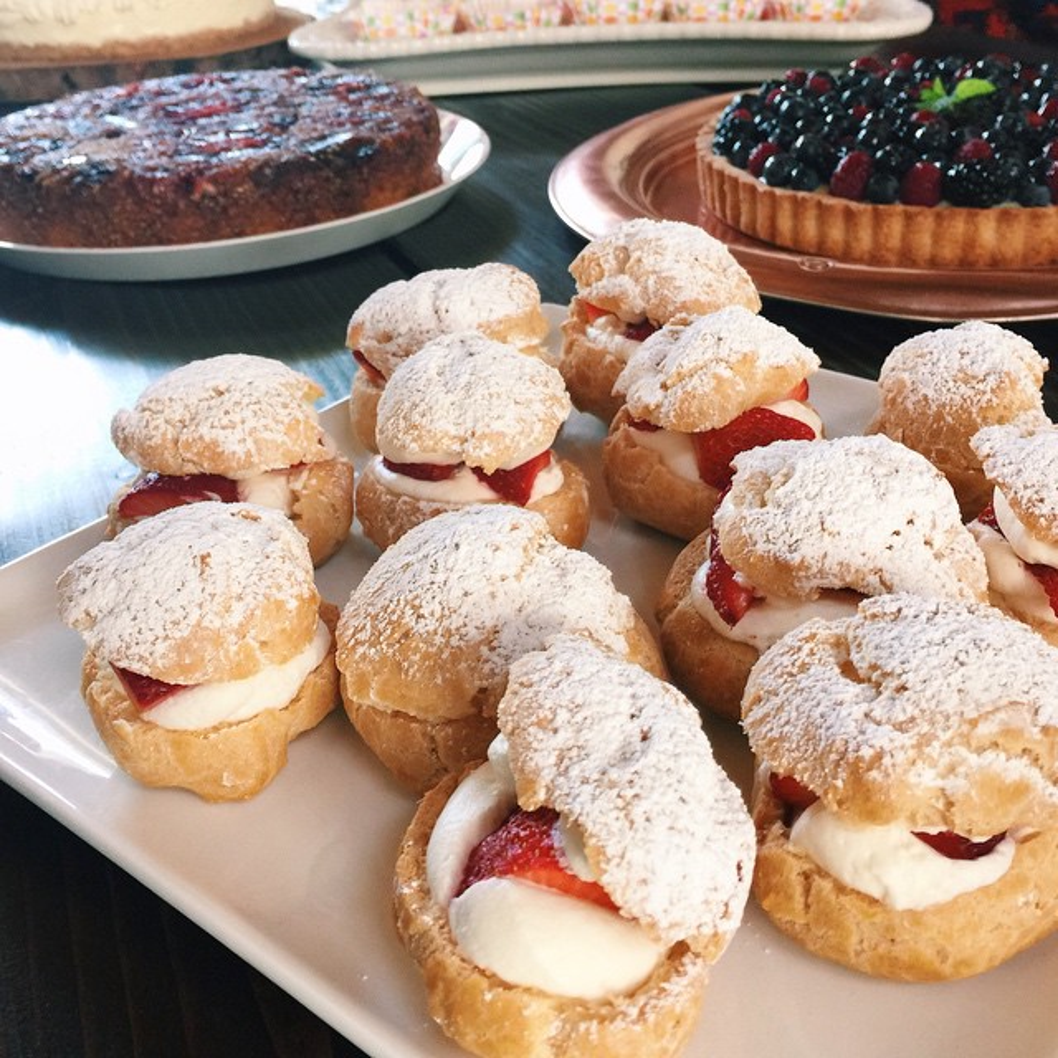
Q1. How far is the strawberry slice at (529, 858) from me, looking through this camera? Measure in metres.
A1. Roughly 0.320 metres from the viewpoint.

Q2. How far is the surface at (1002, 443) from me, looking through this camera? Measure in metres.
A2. Roughly 0.414 metres from the viewpoint.

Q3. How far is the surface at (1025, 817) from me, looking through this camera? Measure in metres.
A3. Roughly 0.326 metres from the viewpoint.

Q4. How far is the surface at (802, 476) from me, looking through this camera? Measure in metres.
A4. Roughly 0.401 metres from the viewpoint.

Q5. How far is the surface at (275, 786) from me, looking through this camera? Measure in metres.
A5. Roughly 0.393 metres from the viewpoint.

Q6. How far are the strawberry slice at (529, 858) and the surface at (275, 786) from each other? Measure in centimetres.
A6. About 9.3 centimetres.

